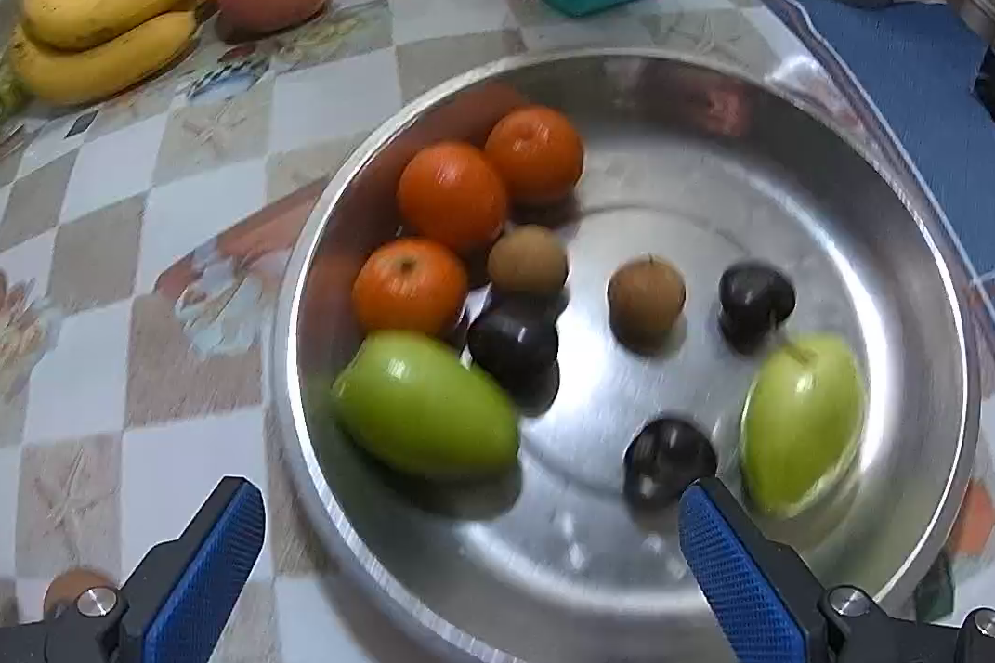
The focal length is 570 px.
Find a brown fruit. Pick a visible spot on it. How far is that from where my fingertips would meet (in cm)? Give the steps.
Where the fingertips would meet: pixel (471, 486), depth ≈ 12.9 cm
Brown fruit: pixel (529, 263), depth ≈ 18.5 cm
Forward = object depth − fingertip depth = 18.5 − 12.9 = 5.6 cm
Right of the fingertips ≈ 1.9 cm
Down from the fingertips ≈ -5.8 cm
Straight-line distance = √(forward² + right² + down²) = √(5.6² + 1.9² + (-5.8)²) = 8.3 cm
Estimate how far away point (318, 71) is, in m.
0.274
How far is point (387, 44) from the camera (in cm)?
27.7
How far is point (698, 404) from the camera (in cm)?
17.7
